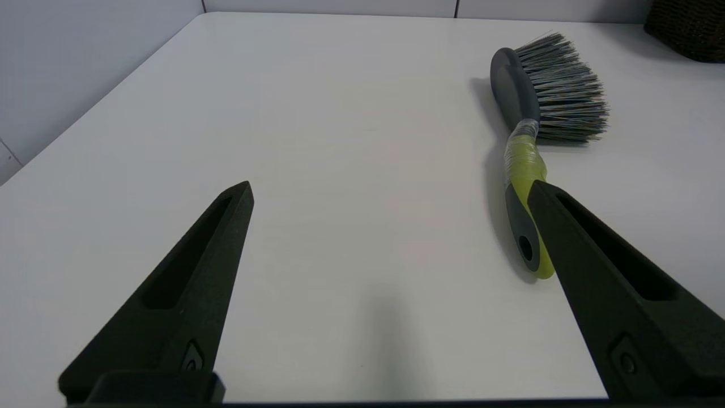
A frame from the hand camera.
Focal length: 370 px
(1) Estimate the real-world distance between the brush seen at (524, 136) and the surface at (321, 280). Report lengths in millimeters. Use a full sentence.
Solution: The direct distance between the brush seen at (524, 136) and the surface at (321, 280) works out to 185 mm.
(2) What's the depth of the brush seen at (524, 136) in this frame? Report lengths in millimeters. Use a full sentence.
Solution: The range from the camera to the brush seen at (524, 136) is 275 mm.
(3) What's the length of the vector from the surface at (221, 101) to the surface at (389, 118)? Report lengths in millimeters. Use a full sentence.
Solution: The real-world distance between the surface at (221, 101) and the surface at (389, 118) is approximately 174 mm.
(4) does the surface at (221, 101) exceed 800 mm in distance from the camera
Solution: Nope.
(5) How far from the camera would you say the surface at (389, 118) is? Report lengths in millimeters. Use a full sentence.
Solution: Looking through the camera, the surface at (389, 118) is about 353 mm away.
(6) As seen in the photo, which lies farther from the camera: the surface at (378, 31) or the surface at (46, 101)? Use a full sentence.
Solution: Of the surface at (378, 31) and the surface at (46, 101), the more distant from the viewpoint is the surface at (378, 31).
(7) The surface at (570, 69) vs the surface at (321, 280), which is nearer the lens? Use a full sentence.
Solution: Comparing the surface at (570, 69) with the surface at (321, 280), the nearer to the camera is the surface at (321, 280).
